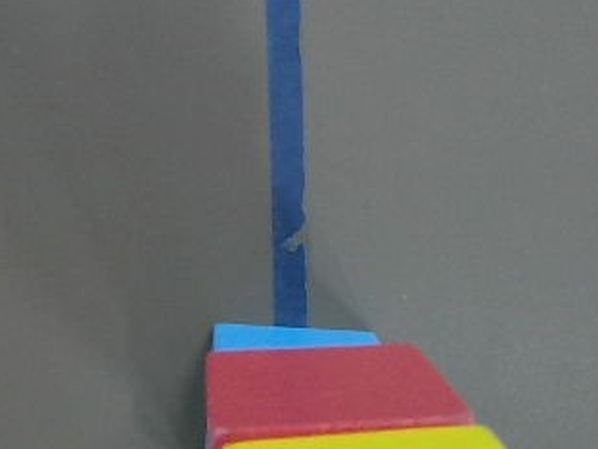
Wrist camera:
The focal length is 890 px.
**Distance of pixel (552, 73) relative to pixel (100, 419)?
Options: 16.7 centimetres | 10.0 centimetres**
16.7 centimetres

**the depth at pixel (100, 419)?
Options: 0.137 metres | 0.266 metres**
0.266 metres

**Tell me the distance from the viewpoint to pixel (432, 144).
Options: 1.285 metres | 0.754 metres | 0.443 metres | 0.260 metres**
0.260 metres

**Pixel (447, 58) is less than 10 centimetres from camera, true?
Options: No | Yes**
No

